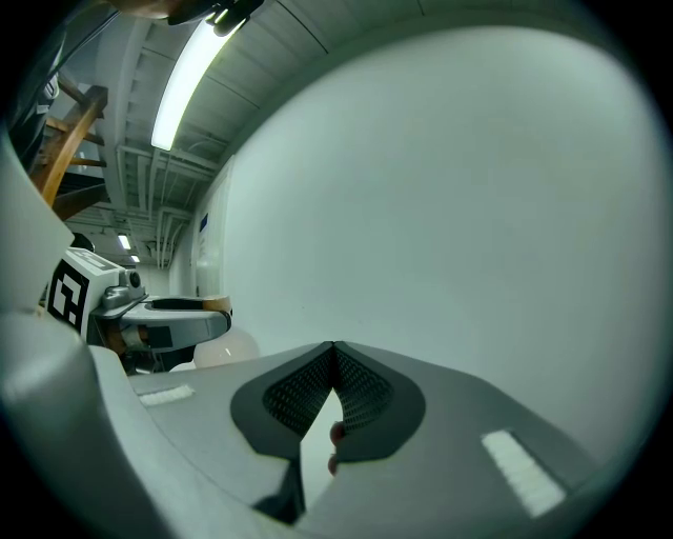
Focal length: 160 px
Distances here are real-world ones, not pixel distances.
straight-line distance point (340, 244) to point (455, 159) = 350 millimetres
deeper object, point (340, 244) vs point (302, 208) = Point (302, 208)
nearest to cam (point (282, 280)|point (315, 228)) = Point (315, 228)
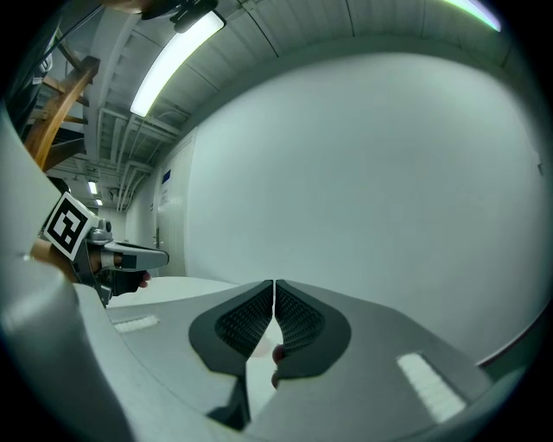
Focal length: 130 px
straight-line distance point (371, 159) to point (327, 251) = 390 millimetres
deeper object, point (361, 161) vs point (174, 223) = Point (174, 223)
